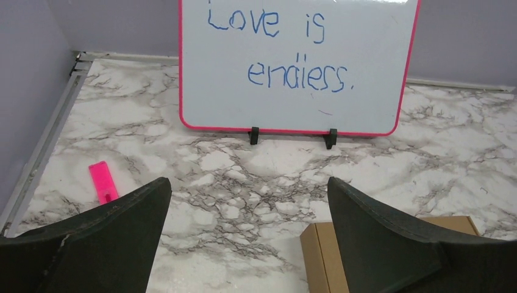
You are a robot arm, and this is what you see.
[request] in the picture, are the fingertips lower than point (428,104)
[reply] Yes.
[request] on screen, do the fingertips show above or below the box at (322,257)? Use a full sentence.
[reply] The fingertips appear above the box at (322,257) in the shot.
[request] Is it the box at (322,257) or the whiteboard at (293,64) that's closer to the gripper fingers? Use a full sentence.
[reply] Out of the box and the whiteboard, the TCP is closer to the box.
